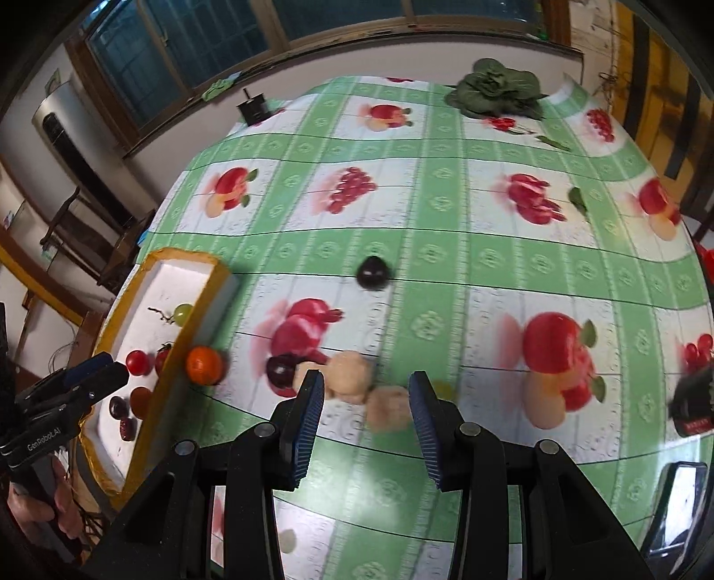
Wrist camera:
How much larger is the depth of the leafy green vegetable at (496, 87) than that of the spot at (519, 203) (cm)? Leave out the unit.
5.8
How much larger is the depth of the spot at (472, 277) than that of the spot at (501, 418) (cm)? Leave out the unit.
5.6
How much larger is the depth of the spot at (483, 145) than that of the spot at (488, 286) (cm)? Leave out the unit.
9.8
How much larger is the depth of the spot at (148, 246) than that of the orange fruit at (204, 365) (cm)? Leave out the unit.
13.7
